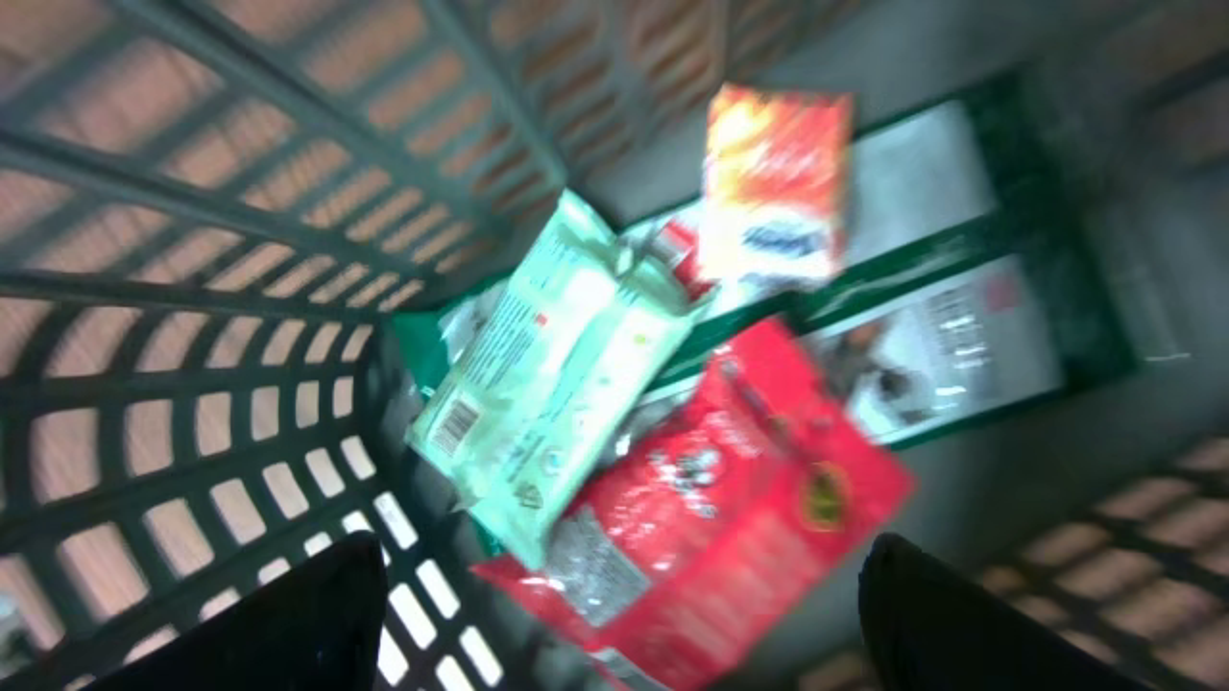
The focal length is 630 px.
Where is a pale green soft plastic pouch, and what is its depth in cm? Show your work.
Position in the image: (590, 323)
Opposite edges: (468, 508), (629, 262)
Apparent size = √((629 - 468)² + (508 - 262)²) = 294 px
Real size ≈ 11.8 cm
Distance from the camera = focal length · real size / apparent size = 630 · 11.8 / 294 = 25.3 cm
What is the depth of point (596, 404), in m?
0.237
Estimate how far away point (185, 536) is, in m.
0.182
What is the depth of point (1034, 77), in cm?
26.0
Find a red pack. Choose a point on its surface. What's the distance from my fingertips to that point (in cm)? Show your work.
Where the fingertips would meet: at (612, 567), depth ≈ 9.5 cm
Red pack: at (753, 488), depth ≈ 24.5 cm
Forward = object depth - fingertip depth = 24.5 - 9.5 = 15.0 cm
Right of the fingertips ≈ 5.4 cm
Down from the fingertips ≈ 2.2 cm
Total distance = √(forward² + right² + down²) = √(15.0² + 5.4² + 2.2²) = 16.1 cm
